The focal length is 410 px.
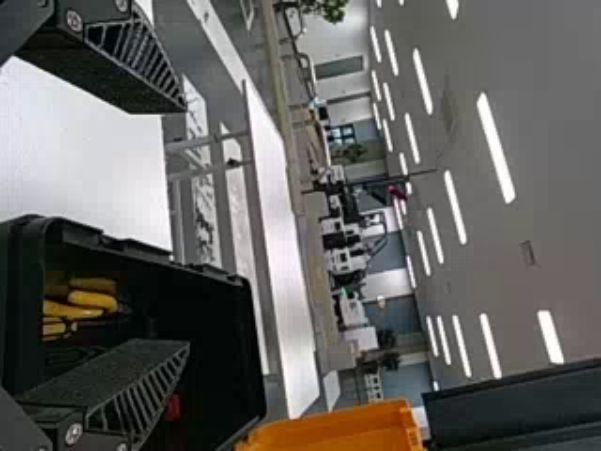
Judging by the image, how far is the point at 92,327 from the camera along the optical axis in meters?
0.45

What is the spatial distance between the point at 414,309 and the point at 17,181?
996.7cm

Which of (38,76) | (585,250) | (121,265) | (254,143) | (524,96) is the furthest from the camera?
(524,96)

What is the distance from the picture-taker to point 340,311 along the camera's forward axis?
28.701 ft

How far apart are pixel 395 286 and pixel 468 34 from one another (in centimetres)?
646.8

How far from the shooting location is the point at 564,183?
119.71 inches

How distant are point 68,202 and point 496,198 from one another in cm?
481.5

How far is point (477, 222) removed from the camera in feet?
17.73

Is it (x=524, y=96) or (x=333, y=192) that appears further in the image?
(x=333, y=192)

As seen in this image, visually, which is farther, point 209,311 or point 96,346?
point 209,311

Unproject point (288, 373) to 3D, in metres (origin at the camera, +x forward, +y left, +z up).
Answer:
(1.292, 0.036, -0.464)

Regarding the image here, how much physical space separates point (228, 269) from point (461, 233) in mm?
4410

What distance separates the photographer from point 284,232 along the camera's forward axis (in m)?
1.66

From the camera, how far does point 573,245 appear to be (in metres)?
3.07

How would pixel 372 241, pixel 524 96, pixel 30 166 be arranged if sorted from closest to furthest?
1. pixel 30 166
2. pixel 524 96
3. pixel 372 241

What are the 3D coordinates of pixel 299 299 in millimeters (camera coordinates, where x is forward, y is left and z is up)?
(1713, 0, -310)

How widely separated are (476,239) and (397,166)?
10.230 feet

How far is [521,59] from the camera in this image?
335.8 cm

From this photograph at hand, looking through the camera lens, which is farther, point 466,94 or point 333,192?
point 333,192

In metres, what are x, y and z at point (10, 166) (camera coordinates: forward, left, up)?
(0.400, 0.267, 0.055)

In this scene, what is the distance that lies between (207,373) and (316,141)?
322.56 inches

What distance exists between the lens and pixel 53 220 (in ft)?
0.77

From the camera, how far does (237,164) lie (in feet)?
6.40
